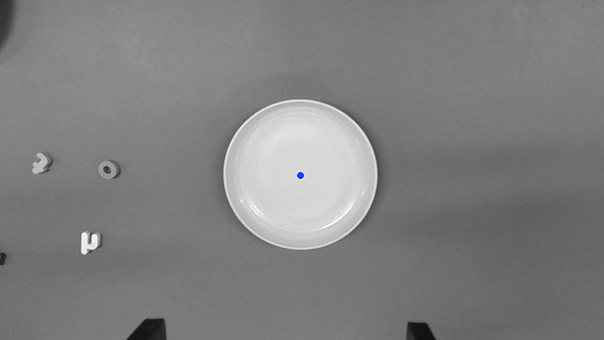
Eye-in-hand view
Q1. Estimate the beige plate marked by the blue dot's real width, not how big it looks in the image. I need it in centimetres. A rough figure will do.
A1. 20 cm

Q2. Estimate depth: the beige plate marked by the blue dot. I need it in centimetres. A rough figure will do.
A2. 55 cm

